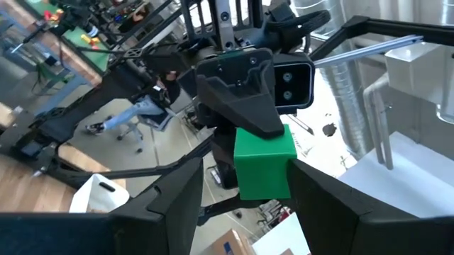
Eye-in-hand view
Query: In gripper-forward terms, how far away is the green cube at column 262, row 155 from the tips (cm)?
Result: 1.0
